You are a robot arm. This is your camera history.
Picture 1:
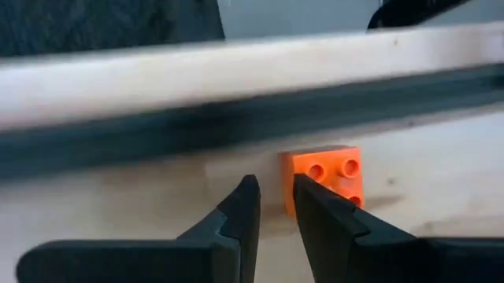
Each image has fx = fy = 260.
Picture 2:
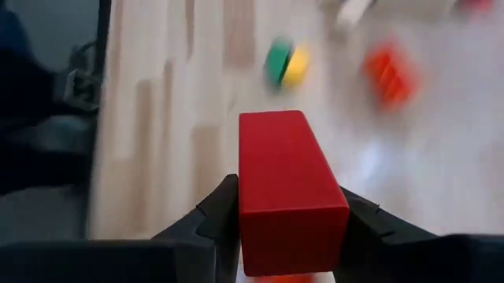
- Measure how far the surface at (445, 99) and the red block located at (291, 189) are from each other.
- Roughly 30.1 cm.
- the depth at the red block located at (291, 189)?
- Roughly 7.6 cm.
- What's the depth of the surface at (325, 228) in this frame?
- Roughly 7.3 cm.
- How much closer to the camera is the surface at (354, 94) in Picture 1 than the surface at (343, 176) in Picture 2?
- 16.4 cm.
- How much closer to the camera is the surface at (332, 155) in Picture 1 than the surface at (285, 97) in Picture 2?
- 21.7 cm.
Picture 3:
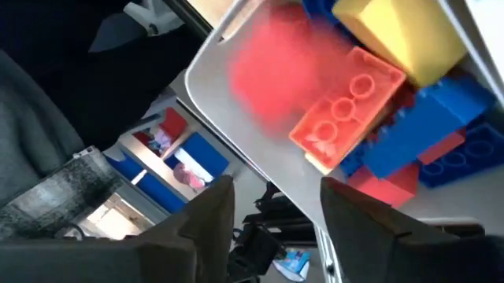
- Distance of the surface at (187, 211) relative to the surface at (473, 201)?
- Roughly 19.5 cm.
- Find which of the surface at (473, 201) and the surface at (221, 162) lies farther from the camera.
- The surface at (221, 162).
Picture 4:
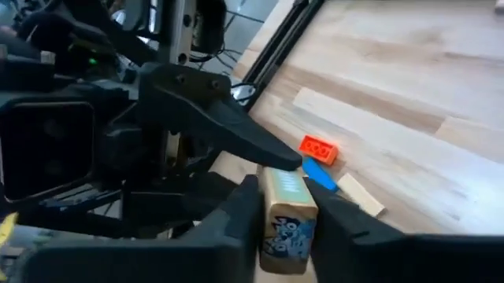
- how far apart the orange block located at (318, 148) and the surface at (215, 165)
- Roughly 28.2 cm.
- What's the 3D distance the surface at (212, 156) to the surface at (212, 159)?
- Roughly 0.8 cm.
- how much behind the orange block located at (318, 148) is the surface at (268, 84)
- Roughly 19.3 cm.
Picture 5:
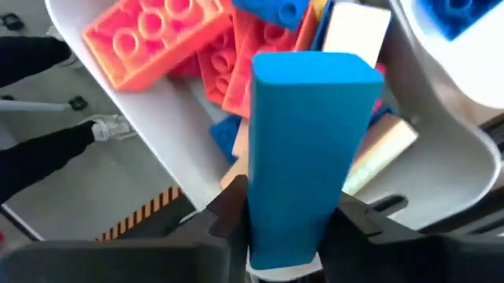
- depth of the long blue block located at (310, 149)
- Roughly 5.8 cm.
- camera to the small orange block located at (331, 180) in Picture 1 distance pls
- Roughly 11.0 cm.
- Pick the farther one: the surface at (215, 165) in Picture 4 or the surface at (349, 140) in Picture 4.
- The surface at (215, 165) in Picture 4.
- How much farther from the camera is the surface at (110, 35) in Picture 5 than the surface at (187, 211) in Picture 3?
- 4.8 cm.
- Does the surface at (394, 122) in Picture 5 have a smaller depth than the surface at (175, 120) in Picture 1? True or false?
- False.
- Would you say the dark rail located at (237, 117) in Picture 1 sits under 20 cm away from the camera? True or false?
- True.
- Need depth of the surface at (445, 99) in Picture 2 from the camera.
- Roughly 28.8 cm.
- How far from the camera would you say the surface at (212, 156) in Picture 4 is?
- Roughly 62.5 cm.
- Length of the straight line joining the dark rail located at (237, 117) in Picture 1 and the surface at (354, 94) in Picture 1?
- Roughly 6.1 cm.
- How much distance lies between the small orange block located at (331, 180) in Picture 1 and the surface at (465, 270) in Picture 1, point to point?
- Roughly 7.3 cm.
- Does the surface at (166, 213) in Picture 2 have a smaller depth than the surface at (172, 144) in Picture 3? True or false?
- True.
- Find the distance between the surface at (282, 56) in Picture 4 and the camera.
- Roughly 60.8 cm.
